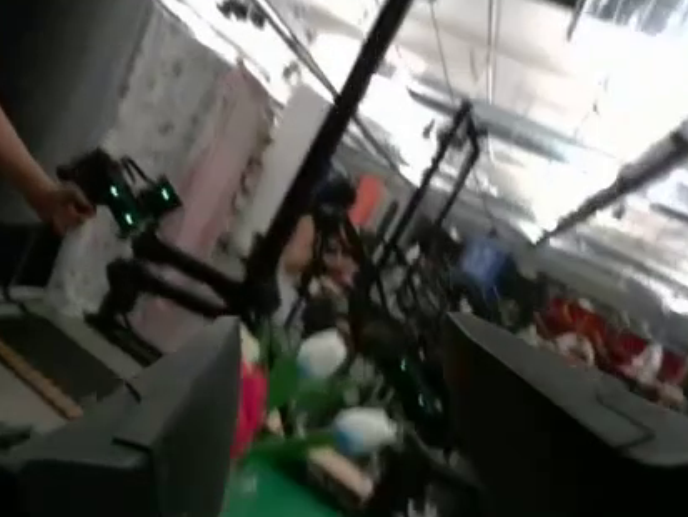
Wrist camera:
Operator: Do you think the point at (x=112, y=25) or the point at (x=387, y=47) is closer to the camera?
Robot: the point at (x=387, y=47)
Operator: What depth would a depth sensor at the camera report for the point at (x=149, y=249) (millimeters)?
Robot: 981 mm
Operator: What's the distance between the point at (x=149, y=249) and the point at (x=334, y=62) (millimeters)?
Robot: 4288 mm
